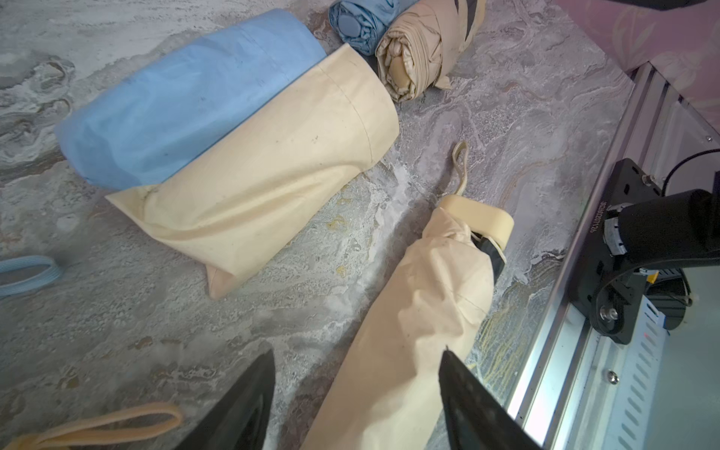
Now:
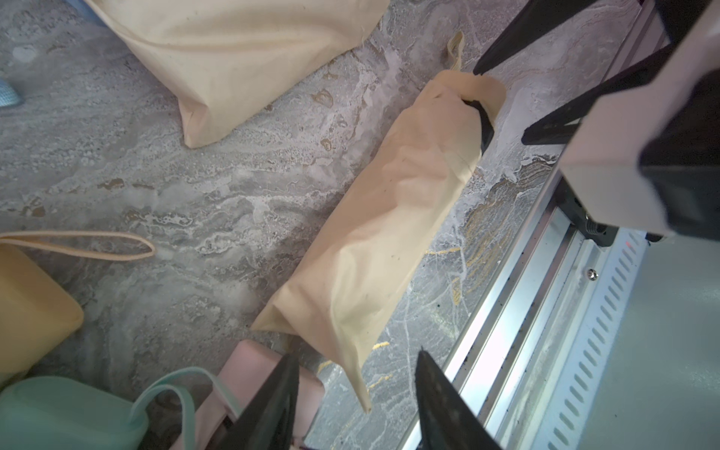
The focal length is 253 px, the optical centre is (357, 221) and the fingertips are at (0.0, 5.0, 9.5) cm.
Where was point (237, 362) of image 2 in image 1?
out of view
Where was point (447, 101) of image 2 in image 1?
[456, 242]
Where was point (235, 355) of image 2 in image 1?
out of view
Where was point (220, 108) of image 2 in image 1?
[244, 270]
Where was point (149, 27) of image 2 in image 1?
[182, 218]
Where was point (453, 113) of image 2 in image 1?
[464, 256]
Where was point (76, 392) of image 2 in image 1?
out of view
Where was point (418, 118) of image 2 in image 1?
[430, 259]
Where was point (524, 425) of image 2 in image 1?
out of view
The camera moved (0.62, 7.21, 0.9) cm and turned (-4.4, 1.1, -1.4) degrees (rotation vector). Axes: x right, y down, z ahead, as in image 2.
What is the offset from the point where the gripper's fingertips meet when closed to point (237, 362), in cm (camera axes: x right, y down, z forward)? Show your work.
Match in image 1: out of view, so can't triangulate
Estimated depth ≈ 12.3 cm
Right of the camera ≈ -5.8 cm
Down from the camera ≈ 6.5 cm
From the fingertips = (right, down, depth) - fingertips = (-5.8, 6.5, 12.3) - (0.0, 5.0, 9.5) = (-5.8, 1.5, 2.8) cm
If I closed now, would that point be between the fingertips? no
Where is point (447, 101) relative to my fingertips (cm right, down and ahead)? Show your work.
Match in image 1: (456, 242)
Lens distortion: small
With the camera's turn undone = (456, 242) rotated by (4.4, -1.1, 1.4) degrees = (450, 225)
Shift in y = 225 - 101 = 124 px
Pixels from centre = 225 - 221 = 4 px
Depth = (focal length × move down - pixels from centre × move ahead) / shift = (253 × 7.21 - 4 × 0.9) / 124 = (1824.13 - 3.6) / 124 = 1820.53 / 124 = 14.7 cm
Right of the camera ≈ 5.2 cm
Down from the camera ≈ -6.5 cm
From the fingertips = (right, down, depth) - fingertips = (5.2, -6.5, 14.7) - (0.0, 5.0, 9.5) = (5.2, -11.5, 5.2) cm
If I closed now, would that point be between the fingertips? no
